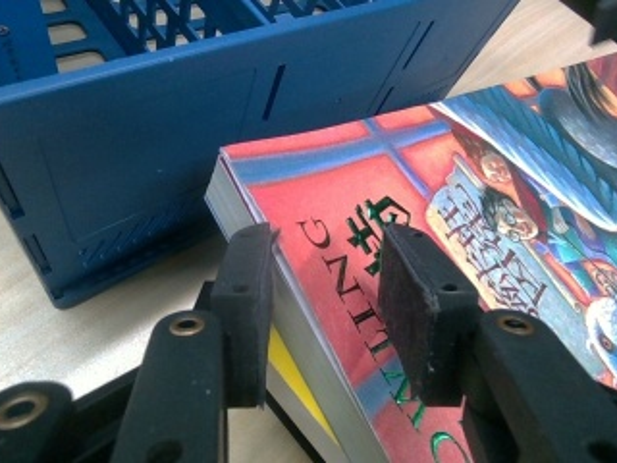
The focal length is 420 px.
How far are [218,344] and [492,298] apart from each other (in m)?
0.093

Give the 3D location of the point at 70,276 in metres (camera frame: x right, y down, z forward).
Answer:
(-0.086, 0.016, 0.147)

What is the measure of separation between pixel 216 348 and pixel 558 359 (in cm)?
5.1

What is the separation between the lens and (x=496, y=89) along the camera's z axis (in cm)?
18.7

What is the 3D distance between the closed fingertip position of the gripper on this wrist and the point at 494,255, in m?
0.062

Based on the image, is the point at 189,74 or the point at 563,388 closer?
the point at 563,388

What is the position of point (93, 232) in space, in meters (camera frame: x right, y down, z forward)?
(-0.072, 0.000, 0.136)

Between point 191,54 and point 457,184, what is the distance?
3.93 inches

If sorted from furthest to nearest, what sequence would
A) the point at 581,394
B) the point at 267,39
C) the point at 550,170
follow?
1. the point at 550,170
2. the point at 267,39
3. the point at 581,394

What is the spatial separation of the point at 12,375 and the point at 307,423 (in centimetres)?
10.1

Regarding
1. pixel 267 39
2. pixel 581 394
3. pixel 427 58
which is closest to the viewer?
pixel 581 394

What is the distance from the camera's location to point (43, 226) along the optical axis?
0.117 meters

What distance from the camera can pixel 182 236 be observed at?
0.176 metres

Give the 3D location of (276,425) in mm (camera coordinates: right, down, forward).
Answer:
(-12, 73, 156)

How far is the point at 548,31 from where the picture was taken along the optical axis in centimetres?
41.3

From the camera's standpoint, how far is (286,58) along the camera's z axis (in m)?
0.132

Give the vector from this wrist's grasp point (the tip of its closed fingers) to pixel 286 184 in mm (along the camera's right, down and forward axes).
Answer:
(-10, -20, 1)

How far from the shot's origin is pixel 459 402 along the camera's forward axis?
0.082 meters

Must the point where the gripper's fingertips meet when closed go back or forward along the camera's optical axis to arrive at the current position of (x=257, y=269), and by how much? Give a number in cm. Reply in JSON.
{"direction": "back", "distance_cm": 3.4}

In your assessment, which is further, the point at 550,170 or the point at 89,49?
the point at 89,49

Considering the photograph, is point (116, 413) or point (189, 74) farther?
point (189, 74)

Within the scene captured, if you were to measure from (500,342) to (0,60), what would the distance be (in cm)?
18.1

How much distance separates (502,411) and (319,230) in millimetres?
61

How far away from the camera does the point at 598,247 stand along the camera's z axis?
0.168 meters

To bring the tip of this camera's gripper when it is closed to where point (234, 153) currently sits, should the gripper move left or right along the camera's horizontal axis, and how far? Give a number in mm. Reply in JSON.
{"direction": "left", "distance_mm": 24}

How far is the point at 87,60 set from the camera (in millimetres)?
213

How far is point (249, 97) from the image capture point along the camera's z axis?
0.432 ft
